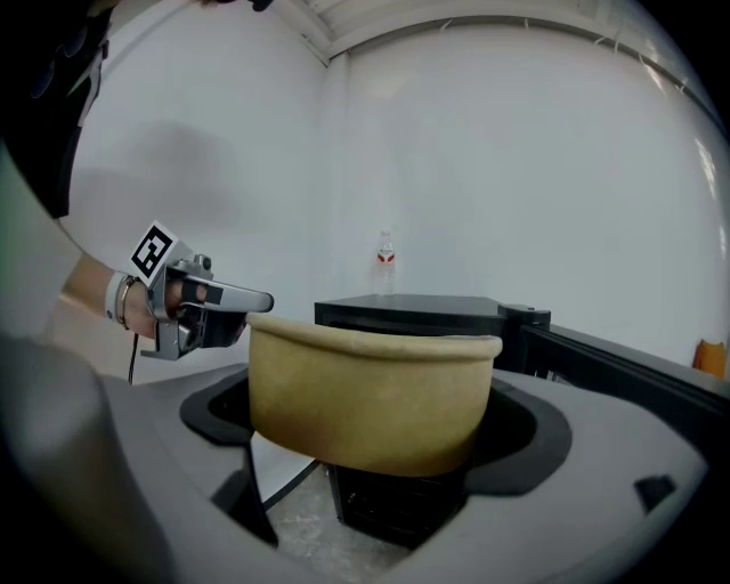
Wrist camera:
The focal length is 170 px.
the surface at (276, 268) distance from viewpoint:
24 inches
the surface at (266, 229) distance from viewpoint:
22 inches
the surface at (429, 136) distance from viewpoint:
21 inches
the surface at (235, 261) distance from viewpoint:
19 inches
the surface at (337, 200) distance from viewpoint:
28 inches
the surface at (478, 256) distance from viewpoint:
20 inches
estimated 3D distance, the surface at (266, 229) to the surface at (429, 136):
29 inches
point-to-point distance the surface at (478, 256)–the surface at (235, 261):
31 inches
